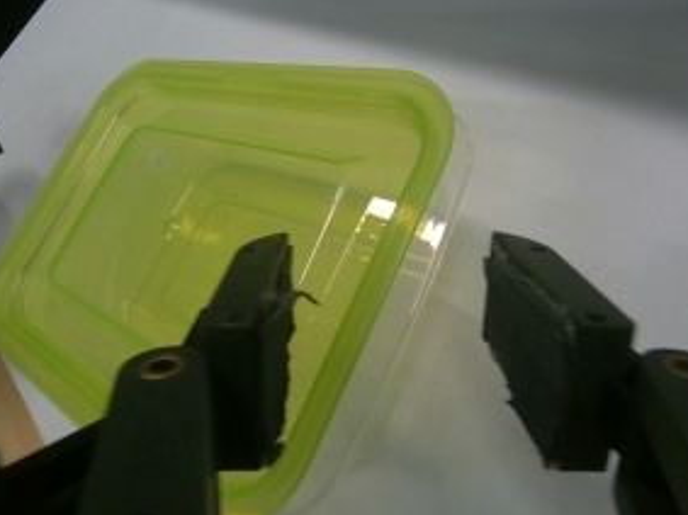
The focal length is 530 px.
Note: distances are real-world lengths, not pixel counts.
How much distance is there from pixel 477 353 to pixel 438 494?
0.124 ft

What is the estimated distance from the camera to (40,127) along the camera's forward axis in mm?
332

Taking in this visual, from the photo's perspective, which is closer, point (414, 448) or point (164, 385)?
point (164, 385)

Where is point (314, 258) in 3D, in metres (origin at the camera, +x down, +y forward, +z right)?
(0.000, 0.182, -0.010)

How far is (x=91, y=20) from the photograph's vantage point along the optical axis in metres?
0.361

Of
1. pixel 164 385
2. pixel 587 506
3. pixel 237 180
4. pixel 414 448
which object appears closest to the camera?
pixel 164 385

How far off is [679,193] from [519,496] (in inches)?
3.44

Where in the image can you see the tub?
(220,270)

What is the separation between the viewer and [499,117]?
0.560 feet

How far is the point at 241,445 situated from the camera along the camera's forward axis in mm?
80

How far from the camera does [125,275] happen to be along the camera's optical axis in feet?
0.750

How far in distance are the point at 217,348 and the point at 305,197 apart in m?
0.124

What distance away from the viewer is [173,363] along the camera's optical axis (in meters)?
0.070

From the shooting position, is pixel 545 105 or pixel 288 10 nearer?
pixel 545 105

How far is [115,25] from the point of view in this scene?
1.110 feet

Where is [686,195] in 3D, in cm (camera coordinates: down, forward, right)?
(-1.6, 13.5, 8.8)

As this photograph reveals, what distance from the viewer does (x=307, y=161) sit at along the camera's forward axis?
198 millimetres

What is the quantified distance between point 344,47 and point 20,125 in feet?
0.824
